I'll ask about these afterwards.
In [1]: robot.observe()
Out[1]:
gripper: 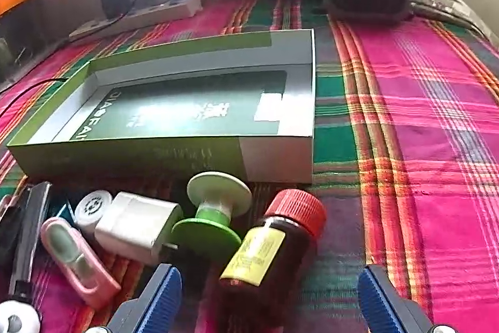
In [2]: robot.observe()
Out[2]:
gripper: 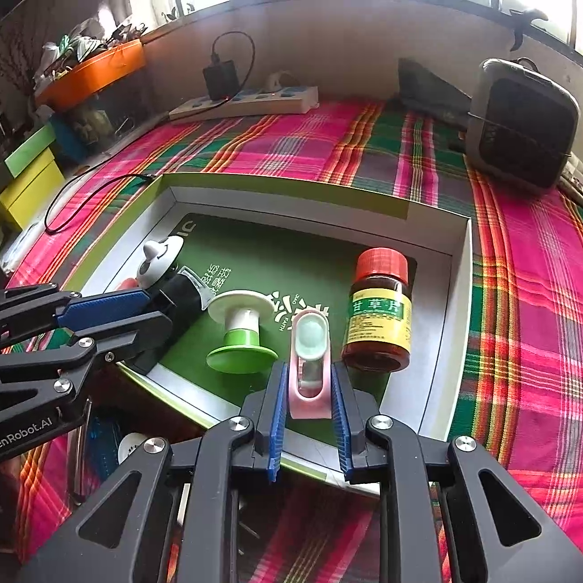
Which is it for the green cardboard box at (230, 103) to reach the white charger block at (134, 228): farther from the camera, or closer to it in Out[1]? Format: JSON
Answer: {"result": "closer"}
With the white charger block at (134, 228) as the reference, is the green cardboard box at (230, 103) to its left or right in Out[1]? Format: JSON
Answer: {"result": "right"}
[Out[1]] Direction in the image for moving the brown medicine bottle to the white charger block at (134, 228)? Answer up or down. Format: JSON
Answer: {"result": "up"}
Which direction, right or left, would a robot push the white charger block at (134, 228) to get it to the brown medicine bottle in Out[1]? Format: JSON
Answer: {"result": "right"}
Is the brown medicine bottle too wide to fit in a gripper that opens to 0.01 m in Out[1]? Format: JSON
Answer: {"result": true}
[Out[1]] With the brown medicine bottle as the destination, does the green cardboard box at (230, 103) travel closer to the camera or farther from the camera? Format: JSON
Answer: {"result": "closer"}
